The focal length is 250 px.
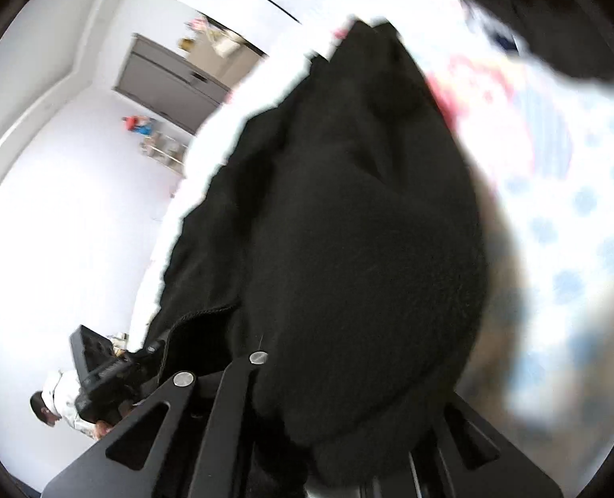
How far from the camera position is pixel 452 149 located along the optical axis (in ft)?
0.489

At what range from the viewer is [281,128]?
336 mm

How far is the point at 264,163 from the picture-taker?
0.323 m

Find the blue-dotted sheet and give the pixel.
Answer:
[575, 211]

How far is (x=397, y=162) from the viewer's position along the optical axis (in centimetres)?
17.1

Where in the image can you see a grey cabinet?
[172,88]

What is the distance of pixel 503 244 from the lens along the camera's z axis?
0.122 meters

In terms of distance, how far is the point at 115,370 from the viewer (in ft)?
0.481

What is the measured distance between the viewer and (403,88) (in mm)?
193
